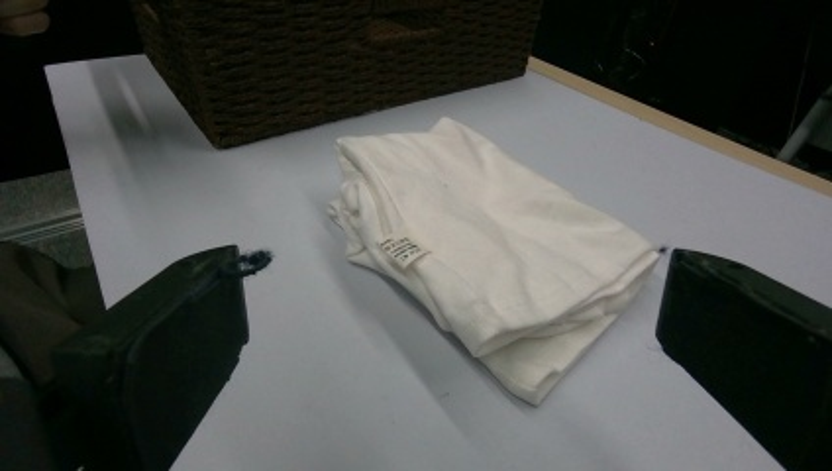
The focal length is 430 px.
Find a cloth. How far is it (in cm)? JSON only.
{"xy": [491, 236], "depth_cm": 23.1}
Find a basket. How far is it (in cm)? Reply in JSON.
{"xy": [334, 59], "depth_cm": 36.5}
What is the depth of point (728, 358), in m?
0.07
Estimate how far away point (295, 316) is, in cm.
23.1
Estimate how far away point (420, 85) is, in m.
0.44
